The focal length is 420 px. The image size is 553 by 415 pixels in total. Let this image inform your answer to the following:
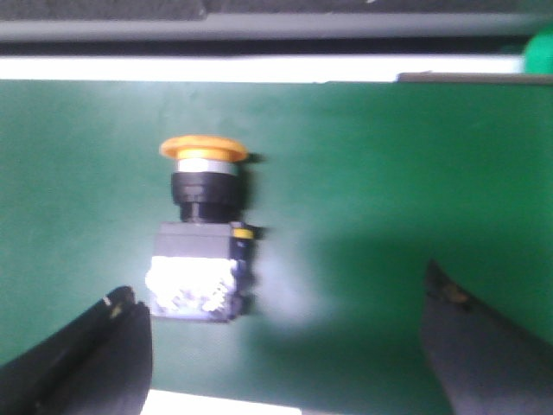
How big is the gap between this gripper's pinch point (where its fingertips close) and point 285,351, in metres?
0.085

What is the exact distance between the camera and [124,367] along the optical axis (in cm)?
10.2

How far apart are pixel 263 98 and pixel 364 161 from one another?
0.060m

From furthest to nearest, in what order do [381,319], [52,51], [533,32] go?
[52,51] → [533,32] → [381,319]

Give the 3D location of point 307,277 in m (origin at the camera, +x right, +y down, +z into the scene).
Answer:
(0.016, 0.037, 0.199)

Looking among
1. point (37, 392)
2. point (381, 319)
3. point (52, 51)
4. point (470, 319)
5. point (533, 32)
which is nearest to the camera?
point (37, 392)

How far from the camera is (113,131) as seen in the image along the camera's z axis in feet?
0.735

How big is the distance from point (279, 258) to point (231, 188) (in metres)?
0.041

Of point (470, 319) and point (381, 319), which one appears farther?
point (381, 319)

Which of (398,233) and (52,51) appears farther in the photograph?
(52,51)

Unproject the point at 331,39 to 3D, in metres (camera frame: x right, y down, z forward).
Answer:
(0.034, -0.094, 0.254)

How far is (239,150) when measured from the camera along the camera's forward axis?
0.194 m

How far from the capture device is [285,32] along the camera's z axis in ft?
0.836

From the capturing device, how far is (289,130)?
8.42 inches

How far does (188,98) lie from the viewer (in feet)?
0.733

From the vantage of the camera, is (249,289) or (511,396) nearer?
(511,396)

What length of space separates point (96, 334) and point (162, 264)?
0.086 metres

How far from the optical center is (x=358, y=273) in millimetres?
197

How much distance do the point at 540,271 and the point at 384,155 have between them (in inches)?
3.34

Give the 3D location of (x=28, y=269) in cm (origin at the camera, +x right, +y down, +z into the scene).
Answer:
(-12.3, 3.6, 21.5)

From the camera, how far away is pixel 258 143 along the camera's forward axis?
214mm

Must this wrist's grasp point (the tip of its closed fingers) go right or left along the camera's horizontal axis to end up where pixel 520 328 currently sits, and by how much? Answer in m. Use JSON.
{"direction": "right", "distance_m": 0.047}

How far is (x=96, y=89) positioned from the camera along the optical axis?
0.230m

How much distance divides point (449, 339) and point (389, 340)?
0.095m

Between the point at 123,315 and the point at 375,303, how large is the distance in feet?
0.408

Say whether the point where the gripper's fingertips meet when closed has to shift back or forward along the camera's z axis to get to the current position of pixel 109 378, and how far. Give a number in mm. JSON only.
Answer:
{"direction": "back", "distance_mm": 22}

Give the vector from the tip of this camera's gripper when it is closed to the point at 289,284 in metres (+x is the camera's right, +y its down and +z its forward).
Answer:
(0.004, 0.008, 0.082)
